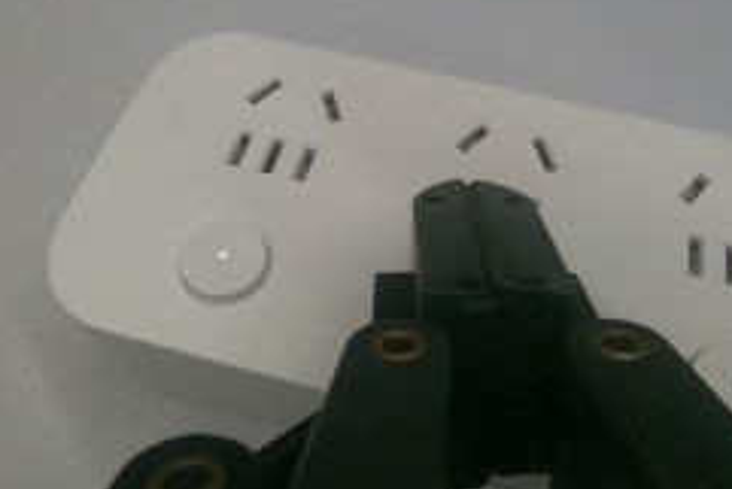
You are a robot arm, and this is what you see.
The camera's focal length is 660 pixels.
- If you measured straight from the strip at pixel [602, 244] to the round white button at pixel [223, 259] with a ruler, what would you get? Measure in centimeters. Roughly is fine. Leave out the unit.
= 7
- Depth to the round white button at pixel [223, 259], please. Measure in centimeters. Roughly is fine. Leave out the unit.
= 11
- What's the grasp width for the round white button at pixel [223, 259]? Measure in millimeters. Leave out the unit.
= 15
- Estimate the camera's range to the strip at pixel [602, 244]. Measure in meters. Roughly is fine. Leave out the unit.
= 0.12
